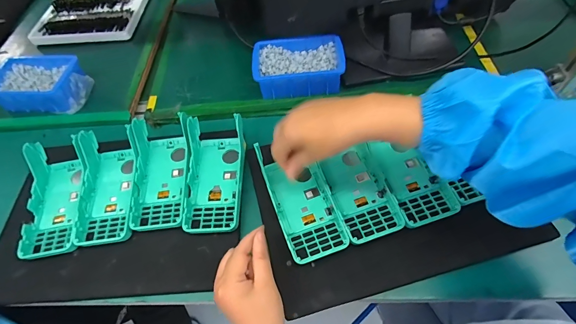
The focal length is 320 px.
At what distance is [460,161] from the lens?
11.39 inches

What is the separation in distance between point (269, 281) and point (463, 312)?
335mm

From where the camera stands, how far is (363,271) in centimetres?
39.6

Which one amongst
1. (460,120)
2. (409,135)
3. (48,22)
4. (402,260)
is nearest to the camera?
(460,120)

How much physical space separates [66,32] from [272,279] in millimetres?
699

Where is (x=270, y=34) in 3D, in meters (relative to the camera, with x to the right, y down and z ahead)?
(-0.029, -0.219, 0.547)

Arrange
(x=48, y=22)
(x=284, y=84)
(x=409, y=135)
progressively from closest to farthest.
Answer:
(x=409, y=135) → (x=284, y=84) → (x=48, y=22)

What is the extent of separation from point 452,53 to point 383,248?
0.381 meters

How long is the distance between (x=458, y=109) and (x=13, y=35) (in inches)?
37.02

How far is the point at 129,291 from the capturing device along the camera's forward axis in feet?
1.312

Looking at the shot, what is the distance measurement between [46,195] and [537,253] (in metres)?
0.690

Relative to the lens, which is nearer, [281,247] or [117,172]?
[281,247]

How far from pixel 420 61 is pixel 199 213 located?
44.5 centimetres

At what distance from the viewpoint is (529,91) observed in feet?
0.847

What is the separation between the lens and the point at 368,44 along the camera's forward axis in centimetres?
54.1

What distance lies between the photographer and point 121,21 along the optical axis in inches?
26.85

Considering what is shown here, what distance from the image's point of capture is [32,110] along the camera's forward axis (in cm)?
58.2

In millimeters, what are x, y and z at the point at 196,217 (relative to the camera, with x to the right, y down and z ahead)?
(-128, 78, 447)

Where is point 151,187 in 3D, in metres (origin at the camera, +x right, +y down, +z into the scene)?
(-0.202, 0.038, 0.473)

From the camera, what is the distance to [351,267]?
1.298 feet

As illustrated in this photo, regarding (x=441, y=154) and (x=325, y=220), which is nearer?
(x=441, y=154)

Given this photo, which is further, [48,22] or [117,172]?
[48,22]

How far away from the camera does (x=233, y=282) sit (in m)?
0.335
